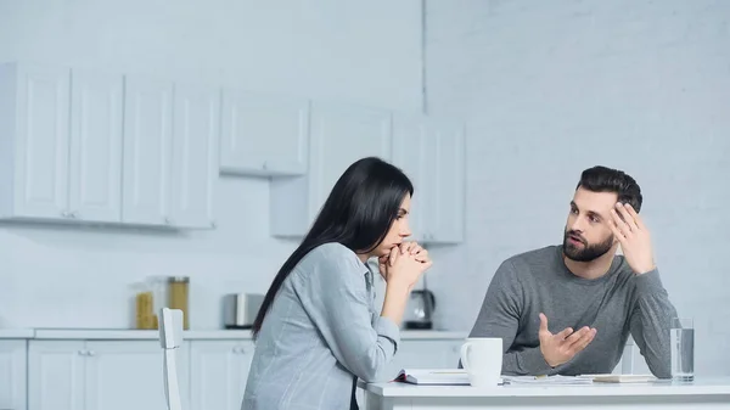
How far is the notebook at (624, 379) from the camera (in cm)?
278.9
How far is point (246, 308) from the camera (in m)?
5.859
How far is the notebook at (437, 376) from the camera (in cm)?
262.5
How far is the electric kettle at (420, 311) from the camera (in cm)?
660.9
